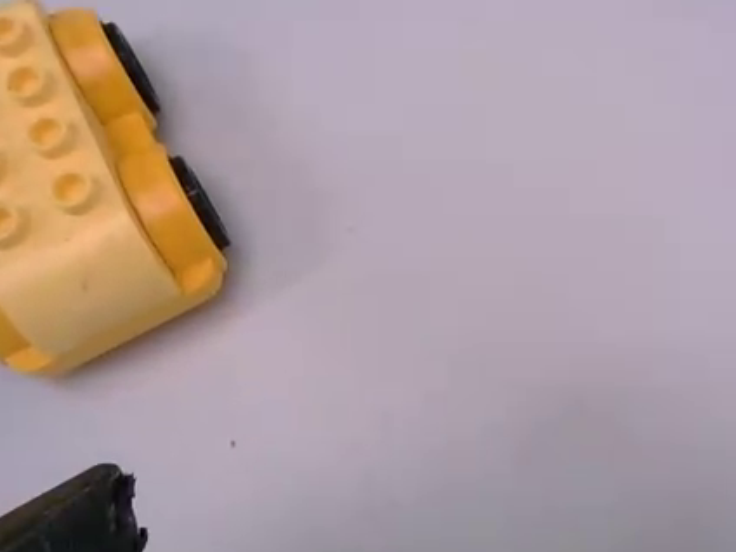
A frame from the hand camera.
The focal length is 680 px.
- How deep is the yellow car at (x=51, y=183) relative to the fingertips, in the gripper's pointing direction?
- approximately 67 millimetres
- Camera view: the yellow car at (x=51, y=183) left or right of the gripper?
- left
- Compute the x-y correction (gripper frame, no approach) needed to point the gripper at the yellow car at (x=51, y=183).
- left 89 millimetres / up 22 millimetres
